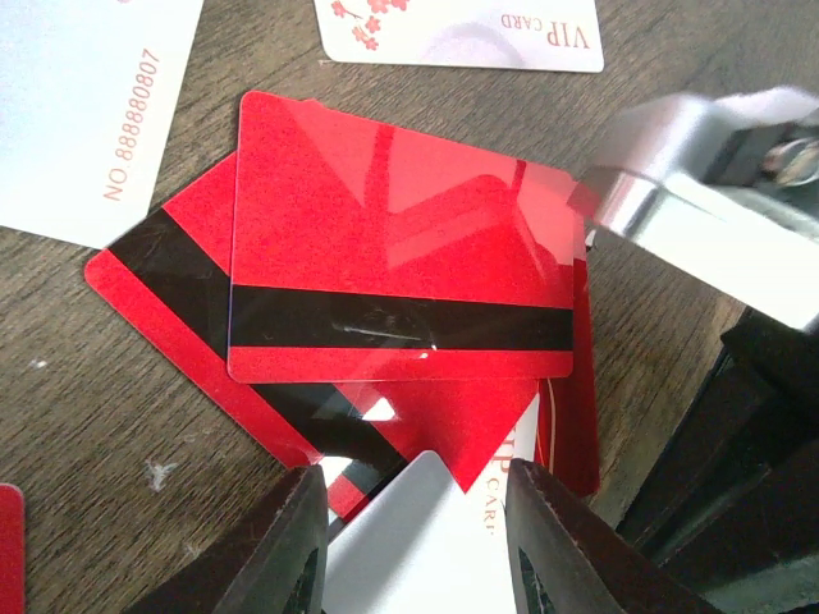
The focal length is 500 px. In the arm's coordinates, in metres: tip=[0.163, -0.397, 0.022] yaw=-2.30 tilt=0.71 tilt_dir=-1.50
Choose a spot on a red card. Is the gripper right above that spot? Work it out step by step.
Red card: at (402, 255)
Going straight down, the gripper lands at: (389, 479)
Offset right in the image ≈ 0.003 m
Offset up in the image ≈ 0.048 m
Image right, in the arm's axes = (cos(yaw), sin(yaw)) = (cos(-2.30), sin(-2.30)) = (-0.666, -0.746)
Image up, in the arm's axes = (-sin(yaw), cos(yaw)) = (0.746, -0.666)
Move = offset right × image right + offset up × image up = 0.003 × (-0.666, -0.746) + 0.048 × (0.746, -0.666) = (0.034, -0.034) m
Goal = tip + move = (0.163, -0.397) + (0.034, -0.034) = (0.197, -0.431) m
Length of the move = √(0.034² + (-0.034)²) = 0.048 m
Lined up (within 0.02 m)? 0.048 ≥ 0.02, so no
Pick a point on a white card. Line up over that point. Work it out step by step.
White card: at (535, 35)
Going straight down, the gripper lands at: (389, 479)
Offset right in the image ≈ 0.042 m
Offset up in the image ≈ 0.109 m
Image right, in the arm's axes = (cos(yaw), sin(yaw)) = (cos(-2.30), sin(-2.30)) = (-0.666, -0.746)
Image up, in the arm's axes = (-sin(yaw), cos(yaw)) = (0.746, -0.666)
Move = offset right × image right + offset up × image up = 0.042 × (-0.666, -0.746) + 0.109 × (0.746, -0.666) = (0.053, -0.104) m
Goal = tip + move = (0.163, -0.397) + (0.053, -0.104) = (0.216, -0.501) m
Length of the move = √(0.053² + (-0.104)²) = 0.117 m
Lined up to begin with (within 0.02 m)? 0.117 ≥ 0.02, so no
